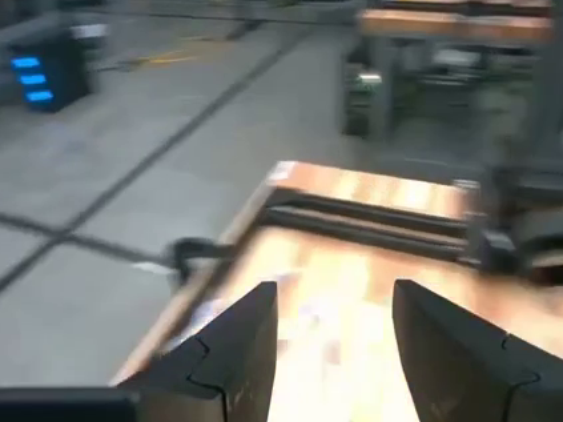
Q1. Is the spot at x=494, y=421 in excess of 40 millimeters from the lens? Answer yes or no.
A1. yes

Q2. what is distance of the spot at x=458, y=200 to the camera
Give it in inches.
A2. 27.5 inches

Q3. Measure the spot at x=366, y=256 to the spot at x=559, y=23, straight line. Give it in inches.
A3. 14.2 inches

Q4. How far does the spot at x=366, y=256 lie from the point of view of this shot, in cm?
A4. 61.6 centimeters

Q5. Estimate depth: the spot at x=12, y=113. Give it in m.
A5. 3.434 meters

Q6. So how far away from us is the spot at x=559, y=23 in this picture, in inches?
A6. 17.8 inches

